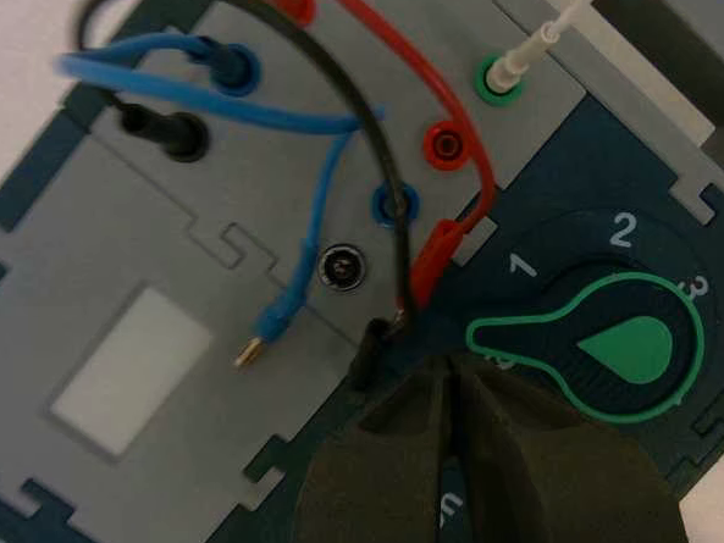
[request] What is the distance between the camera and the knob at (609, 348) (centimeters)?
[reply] 13.3 cm
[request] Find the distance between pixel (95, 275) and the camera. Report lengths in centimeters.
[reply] 15.9 cm
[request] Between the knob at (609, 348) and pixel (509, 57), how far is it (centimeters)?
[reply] 7.9 cm
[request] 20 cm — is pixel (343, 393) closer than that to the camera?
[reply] Yep
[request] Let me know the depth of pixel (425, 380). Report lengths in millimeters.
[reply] 112 mm
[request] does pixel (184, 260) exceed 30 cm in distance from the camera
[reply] Nope
